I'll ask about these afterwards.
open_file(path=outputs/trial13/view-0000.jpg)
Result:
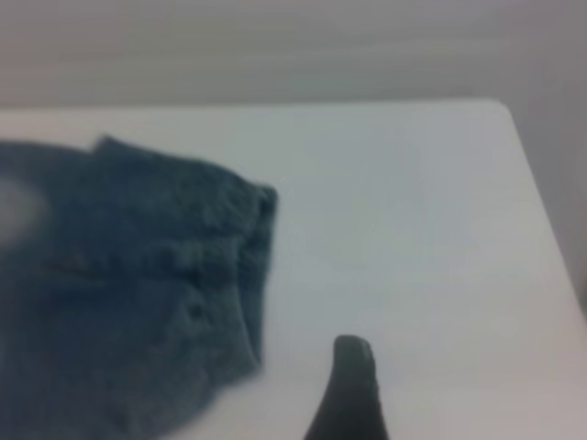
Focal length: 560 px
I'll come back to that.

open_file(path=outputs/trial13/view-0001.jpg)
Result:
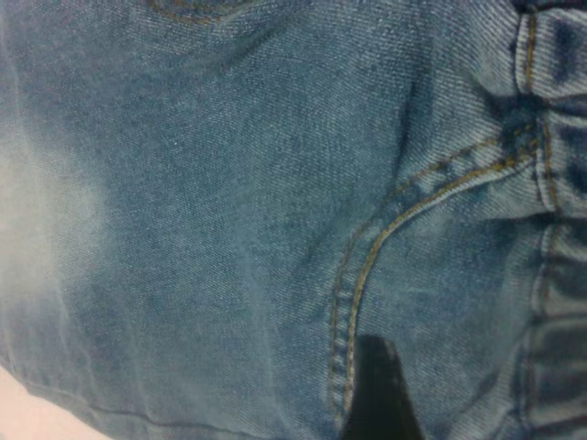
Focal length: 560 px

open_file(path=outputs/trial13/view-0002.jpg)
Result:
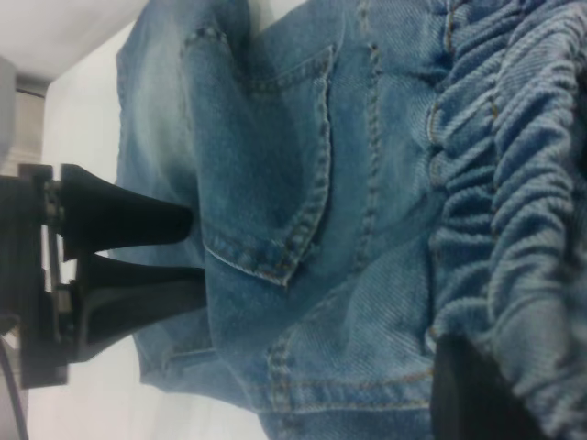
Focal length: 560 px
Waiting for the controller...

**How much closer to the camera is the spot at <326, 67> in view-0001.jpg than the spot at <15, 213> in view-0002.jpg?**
9 cm

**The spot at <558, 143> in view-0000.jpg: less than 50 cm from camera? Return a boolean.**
false

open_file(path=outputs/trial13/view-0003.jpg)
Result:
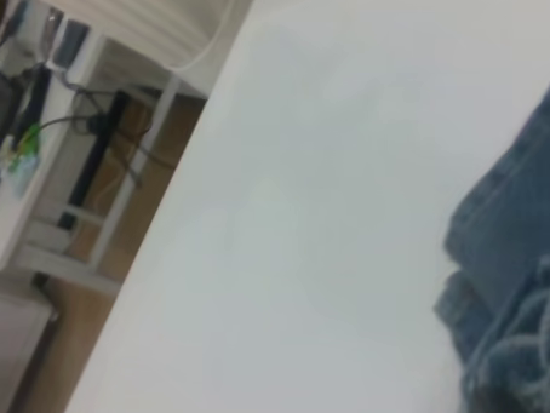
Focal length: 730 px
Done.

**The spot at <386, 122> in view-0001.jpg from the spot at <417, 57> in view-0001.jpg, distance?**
2 cm

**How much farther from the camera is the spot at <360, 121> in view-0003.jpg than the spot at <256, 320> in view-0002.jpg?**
27 cm

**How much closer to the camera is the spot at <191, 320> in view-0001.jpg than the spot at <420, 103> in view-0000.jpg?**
52 cm

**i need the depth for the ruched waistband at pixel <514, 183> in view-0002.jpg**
15 cm

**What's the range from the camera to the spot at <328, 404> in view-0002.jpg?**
18 cm

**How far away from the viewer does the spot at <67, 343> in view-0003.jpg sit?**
313 cm

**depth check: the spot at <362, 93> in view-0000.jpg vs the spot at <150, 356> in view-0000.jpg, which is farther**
the spot at <362, 93> in view-0000.jpg

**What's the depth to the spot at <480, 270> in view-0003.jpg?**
36 cm

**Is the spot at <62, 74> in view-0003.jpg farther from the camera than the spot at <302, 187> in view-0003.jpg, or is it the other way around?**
the spot at <62, 74> in view-0003.jpg

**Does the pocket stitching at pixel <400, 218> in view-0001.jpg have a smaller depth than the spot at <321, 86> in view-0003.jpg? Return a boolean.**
true

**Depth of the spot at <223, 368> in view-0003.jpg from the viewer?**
52 cm

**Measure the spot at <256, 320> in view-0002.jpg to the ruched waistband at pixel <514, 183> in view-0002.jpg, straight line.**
12 cm

